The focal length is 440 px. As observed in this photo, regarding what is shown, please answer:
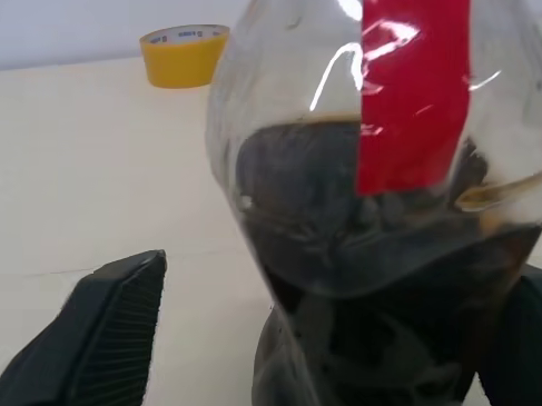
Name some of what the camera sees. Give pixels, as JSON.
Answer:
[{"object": "dark drink", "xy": [361, 288]}]

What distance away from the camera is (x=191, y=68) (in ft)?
1.424

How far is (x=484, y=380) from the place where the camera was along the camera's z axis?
83mm

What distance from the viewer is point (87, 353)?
6.2 centimetres

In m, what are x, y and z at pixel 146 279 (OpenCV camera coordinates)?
(-0.024, 0.015, 0.087)

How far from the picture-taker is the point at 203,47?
43.0cm

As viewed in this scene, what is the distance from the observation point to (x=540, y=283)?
0.073 metres

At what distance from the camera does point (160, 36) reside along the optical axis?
0.467 m

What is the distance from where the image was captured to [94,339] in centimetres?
6.4

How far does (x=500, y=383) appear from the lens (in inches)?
3.07

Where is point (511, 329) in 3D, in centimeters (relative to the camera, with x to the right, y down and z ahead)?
(4.2, 2.2, 7.6)

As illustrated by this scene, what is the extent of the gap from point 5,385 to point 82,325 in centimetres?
1.2
